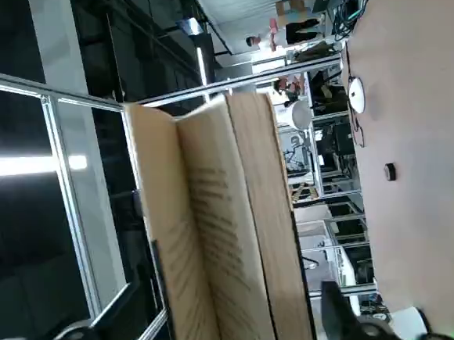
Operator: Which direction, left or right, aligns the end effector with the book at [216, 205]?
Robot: left
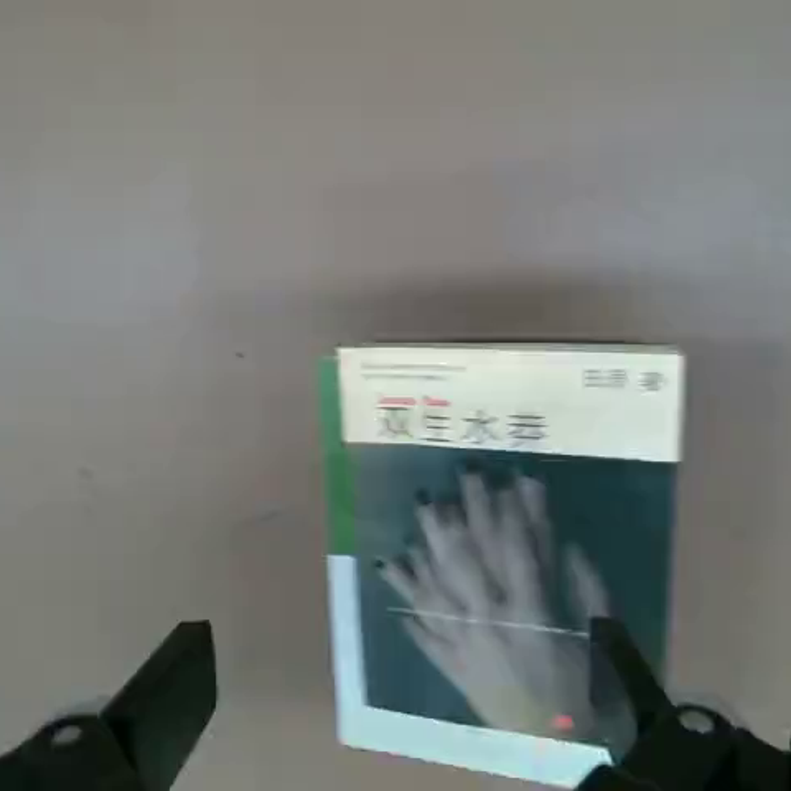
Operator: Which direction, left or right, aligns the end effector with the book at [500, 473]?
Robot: right
